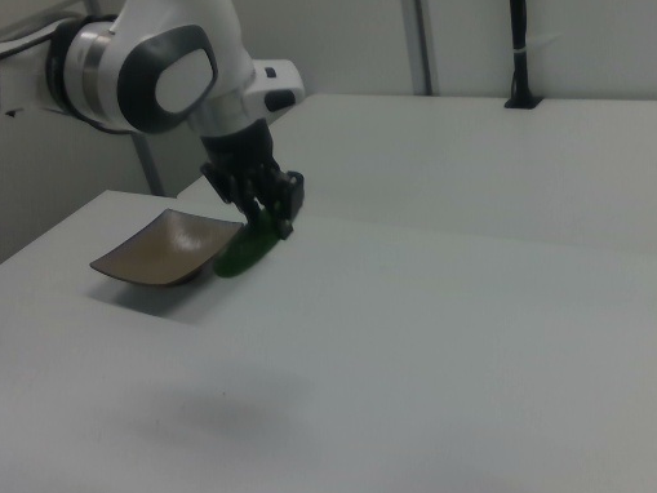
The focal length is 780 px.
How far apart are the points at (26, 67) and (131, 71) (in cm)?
11.4
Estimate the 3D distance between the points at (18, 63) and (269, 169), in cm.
28.0
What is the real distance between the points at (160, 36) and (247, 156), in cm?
18.4
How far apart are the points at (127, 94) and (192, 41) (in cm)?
8.0
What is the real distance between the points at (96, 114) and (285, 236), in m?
0.299
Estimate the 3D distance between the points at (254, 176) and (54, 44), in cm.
25.6
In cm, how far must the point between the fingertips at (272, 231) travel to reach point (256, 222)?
2.4
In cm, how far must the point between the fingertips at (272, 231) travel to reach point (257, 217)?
2.6
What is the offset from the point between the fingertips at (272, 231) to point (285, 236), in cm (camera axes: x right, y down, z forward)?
1.8, 0.7, -2.0
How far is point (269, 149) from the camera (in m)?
0.876
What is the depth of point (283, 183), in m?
0.891
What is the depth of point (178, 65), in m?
0.707
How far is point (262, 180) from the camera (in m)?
0.894
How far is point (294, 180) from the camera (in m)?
0.885
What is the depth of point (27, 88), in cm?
73.1
